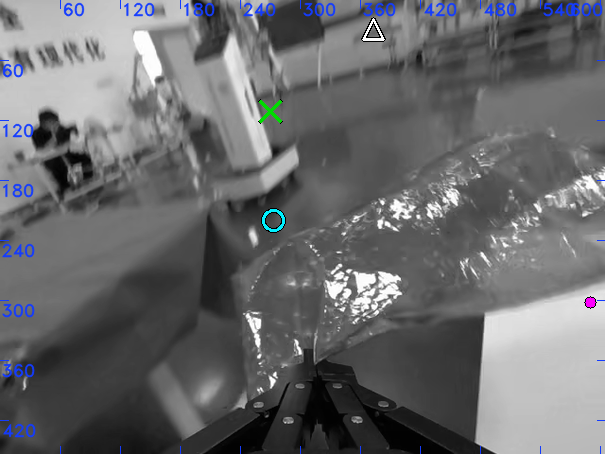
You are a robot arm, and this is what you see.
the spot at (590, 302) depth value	1.6 feet.
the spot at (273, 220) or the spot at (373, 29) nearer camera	The spot at (273, 220).
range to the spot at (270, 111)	21.0 feet.
